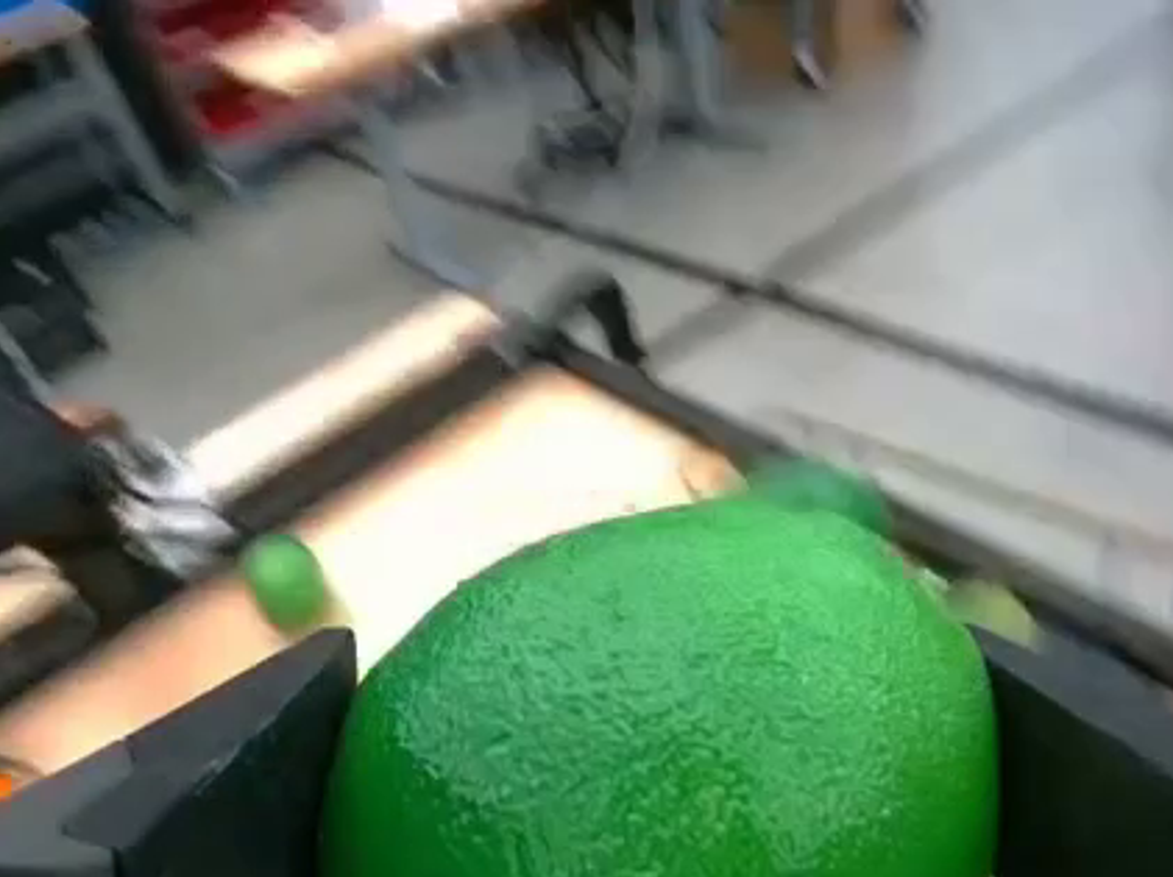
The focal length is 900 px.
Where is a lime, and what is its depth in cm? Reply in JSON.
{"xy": [664, 753], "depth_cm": 7.4}
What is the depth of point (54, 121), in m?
3.602
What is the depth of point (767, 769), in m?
0.073
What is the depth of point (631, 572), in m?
0.087
